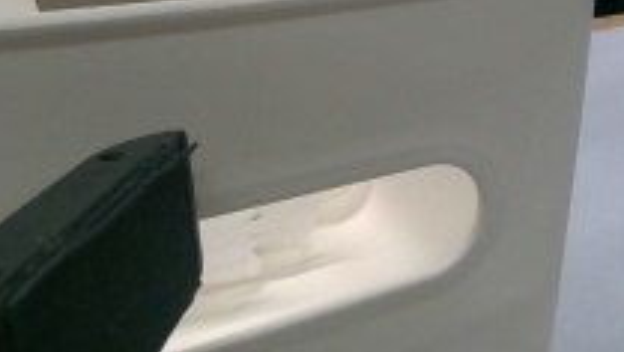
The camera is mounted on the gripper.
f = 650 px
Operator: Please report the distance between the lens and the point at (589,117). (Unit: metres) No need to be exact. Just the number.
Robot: 0.40
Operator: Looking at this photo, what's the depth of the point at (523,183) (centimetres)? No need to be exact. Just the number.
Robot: 14
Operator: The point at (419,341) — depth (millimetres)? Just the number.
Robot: 145
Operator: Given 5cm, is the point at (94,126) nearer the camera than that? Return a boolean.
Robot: false
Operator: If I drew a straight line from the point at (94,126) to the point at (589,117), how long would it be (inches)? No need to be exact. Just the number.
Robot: 14
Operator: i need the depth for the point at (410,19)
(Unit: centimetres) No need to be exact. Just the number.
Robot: 11
